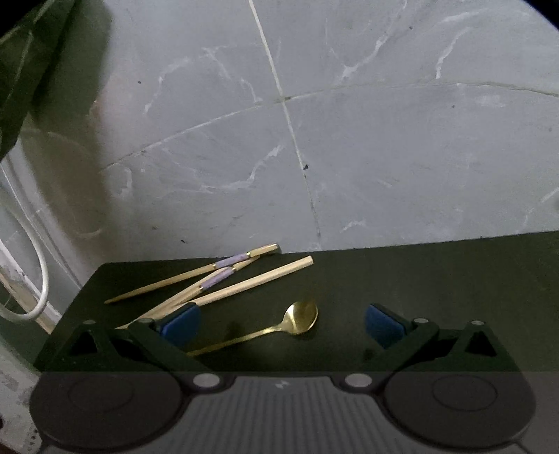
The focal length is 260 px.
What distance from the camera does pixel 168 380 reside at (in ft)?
0.152

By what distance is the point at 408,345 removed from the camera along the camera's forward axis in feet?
0.227

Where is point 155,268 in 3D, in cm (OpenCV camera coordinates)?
(-16.2, 3.5, 30.3)

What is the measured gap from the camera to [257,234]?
0.250m

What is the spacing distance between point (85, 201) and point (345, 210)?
33.4 centimetres

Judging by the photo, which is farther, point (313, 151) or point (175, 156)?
point (175, 156)

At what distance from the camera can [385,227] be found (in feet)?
0.698

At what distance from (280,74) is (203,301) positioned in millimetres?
198

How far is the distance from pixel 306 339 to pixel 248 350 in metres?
0.044

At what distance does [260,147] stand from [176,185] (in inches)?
3.82

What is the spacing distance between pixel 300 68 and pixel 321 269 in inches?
6.43

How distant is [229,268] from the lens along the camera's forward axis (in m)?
0.254

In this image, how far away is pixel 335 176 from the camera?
0.195 m

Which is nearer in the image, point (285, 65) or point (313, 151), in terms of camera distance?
point (285, 65)

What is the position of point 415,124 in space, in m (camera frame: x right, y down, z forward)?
(0.094, -0.082, 0.153)

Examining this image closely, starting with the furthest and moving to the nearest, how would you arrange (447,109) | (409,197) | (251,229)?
1. (251,229)
2. (409,197)
3. (447,109)

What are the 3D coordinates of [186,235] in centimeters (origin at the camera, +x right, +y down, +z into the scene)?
(-10.7, -0.5, 27.4)

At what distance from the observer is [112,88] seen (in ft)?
0.566

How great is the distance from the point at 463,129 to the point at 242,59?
0.546ft

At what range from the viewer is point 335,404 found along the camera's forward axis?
42 millimetres

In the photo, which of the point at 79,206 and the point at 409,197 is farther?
the point at 79,206

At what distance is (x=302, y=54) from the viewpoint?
0.140m

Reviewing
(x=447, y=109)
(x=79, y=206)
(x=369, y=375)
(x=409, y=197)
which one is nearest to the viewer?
(x=369, y=375)
